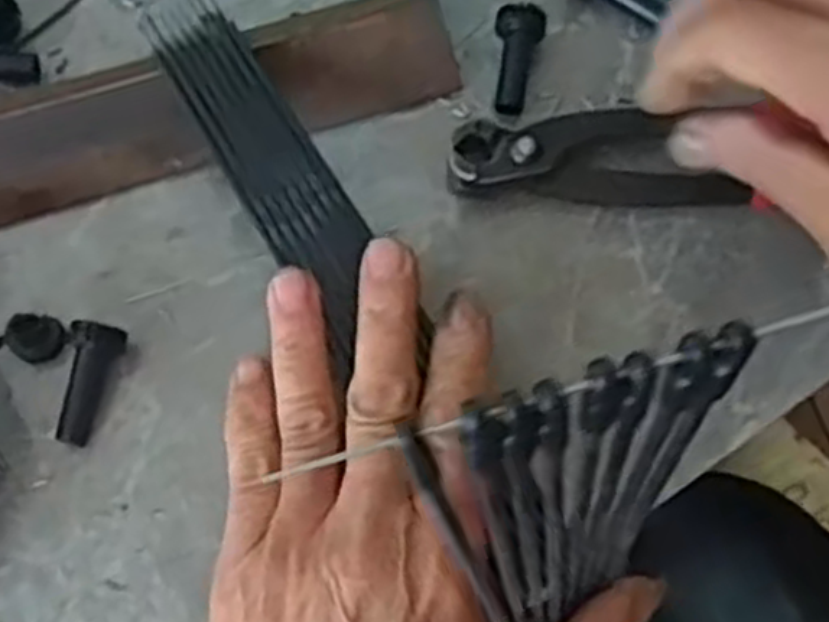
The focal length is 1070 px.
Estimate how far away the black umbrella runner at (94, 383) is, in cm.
33.6
